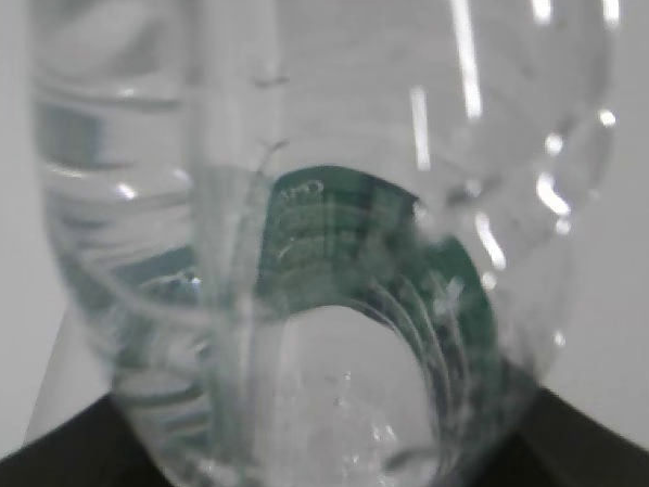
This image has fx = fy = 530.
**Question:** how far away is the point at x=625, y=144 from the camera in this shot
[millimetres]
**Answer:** roughly 362 mm

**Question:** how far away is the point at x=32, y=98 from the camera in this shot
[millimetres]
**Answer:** roughly 437 mm

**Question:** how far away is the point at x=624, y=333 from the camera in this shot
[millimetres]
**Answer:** roughly 353 mm

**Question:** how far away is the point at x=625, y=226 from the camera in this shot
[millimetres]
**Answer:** roughly 358 mm

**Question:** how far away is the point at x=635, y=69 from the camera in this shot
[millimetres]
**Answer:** roughly 364 mm

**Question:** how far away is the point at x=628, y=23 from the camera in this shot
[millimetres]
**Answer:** roughly 367 mm

